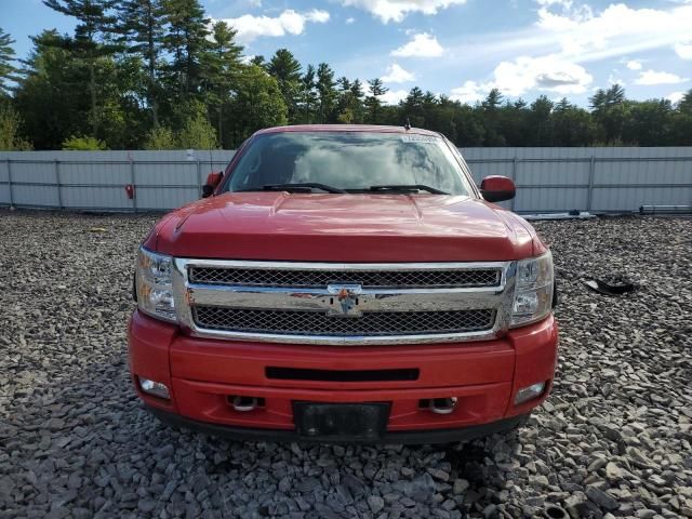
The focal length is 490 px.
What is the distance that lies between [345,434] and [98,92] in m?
50.9

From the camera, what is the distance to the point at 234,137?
195 feet

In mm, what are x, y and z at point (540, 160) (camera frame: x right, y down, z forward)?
(6753, -3442, 16969)

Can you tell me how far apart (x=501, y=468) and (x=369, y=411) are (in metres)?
0.97

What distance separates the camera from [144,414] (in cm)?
301

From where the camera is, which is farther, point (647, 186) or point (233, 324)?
point (647, 186)

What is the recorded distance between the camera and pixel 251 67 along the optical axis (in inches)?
2323

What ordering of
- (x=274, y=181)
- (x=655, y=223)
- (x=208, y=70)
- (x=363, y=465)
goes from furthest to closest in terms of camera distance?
(x=208, y=70) > (x=655, y=223) > (x=274, y=181) > (x=363, y=465)

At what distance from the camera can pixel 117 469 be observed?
247 centimetres

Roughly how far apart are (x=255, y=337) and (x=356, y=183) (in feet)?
4.66

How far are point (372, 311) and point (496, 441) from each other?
4.23 ft

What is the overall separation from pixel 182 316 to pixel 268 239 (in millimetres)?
502

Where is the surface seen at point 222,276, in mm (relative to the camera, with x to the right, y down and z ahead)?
(-507, 69, 1998)

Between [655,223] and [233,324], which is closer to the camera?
[233,324]

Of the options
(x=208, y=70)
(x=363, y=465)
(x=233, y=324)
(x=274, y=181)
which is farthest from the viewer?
(x=208, y=70)

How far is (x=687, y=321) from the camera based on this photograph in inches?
188

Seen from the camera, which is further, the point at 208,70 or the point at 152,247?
the point at 208,70

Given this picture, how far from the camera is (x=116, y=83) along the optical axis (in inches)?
1800

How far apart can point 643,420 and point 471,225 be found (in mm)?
1889

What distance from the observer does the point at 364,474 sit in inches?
95.7

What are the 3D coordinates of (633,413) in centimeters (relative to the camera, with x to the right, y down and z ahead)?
(180, 97, 306)

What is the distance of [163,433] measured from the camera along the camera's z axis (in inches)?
110

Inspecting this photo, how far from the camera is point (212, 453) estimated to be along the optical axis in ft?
8.43
